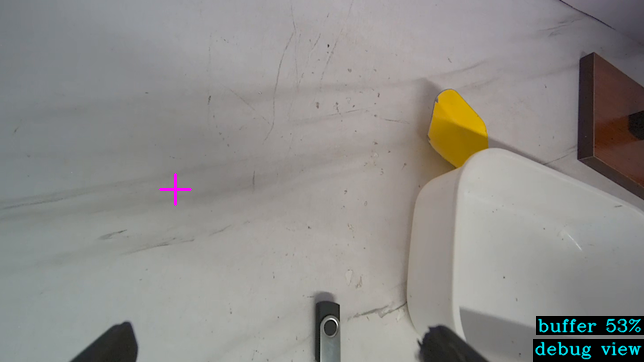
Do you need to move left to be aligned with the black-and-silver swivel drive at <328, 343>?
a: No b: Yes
a

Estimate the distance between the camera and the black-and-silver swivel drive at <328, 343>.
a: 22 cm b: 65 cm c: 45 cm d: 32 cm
a

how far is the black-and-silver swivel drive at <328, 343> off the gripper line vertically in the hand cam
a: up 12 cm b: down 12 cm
b

